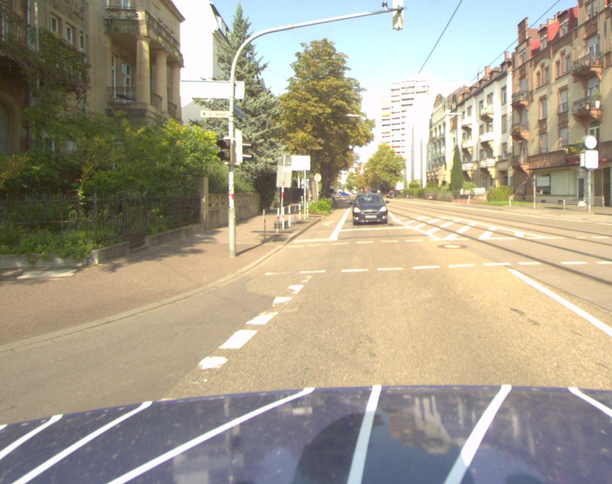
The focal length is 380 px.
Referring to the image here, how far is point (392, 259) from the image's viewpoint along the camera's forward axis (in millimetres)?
9128

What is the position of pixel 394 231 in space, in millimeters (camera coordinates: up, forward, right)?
(447, 15448, 3744)

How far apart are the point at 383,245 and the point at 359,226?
21.5ft

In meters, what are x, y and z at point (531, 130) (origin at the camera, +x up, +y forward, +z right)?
(11.70, 36.06, 24.11)

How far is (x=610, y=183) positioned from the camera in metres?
27.4

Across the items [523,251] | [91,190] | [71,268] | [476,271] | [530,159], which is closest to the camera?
[476,271]

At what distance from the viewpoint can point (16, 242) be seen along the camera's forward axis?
8881mm

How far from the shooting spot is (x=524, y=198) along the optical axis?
1530 inches

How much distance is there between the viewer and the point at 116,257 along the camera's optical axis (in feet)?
30.7

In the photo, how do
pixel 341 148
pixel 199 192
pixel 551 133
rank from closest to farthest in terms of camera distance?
pixel 199 192, pixel 551 133, pixel 341 148

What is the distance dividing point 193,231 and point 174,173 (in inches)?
80.3

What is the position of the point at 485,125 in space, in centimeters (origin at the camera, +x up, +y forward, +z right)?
(1580, 4737, 2470)

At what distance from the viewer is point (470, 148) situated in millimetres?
52575

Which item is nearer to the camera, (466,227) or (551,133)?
(466,227)

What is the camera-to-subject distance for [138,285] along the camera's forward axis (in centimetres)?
769

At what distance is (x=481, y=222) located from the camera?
17.9 m

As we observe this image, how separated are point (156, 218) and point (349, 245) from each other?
17.6 feet

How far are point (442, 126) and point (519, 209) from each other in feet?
141

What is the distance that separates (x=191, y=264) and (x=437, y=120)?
71277mm

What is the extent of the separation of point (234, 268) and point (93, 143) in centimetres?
663

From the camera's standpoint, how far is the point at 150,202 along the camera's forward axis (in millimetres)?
12883

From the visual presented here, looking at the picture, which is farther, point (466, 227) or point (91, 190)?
point (466, 227)

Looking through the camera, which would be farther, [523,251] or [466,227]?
[466,227]
